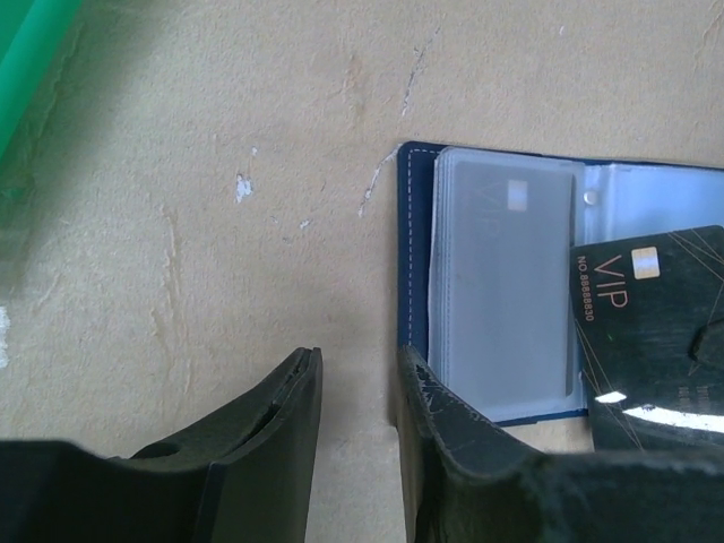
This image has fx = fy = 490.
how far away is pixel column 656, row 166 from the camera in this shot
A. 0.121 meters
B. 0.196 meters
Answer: B
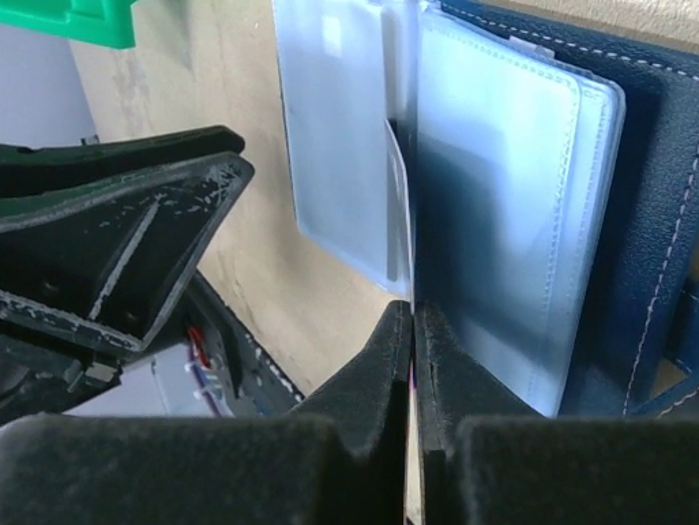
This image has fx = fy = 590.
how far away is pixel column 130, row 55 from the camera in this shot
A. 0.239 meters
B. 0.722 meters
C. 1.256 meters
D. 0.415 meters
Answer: D
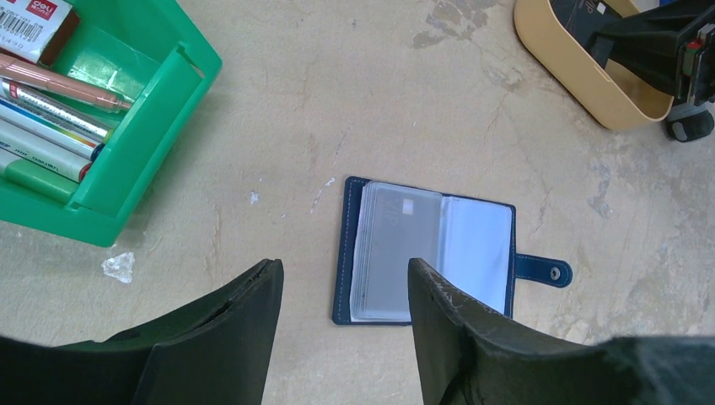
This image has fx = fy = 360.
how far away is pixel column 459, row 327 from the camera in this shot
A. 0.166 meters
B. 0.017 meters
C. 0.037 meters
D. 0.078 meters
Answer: D
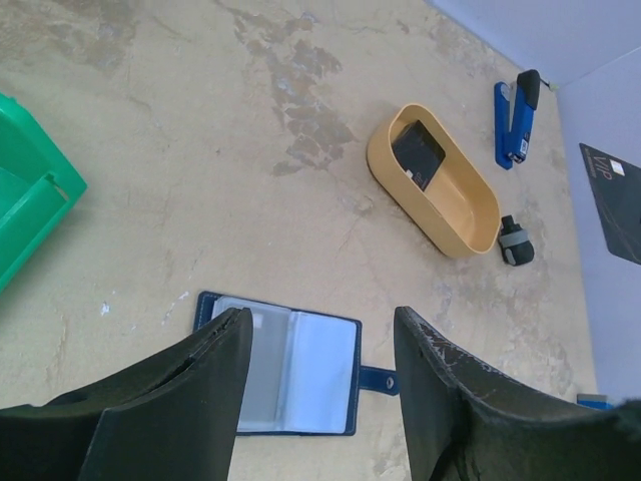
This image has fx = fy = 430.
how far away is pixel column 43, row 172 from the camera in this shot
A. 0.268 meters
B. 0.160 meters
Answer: A
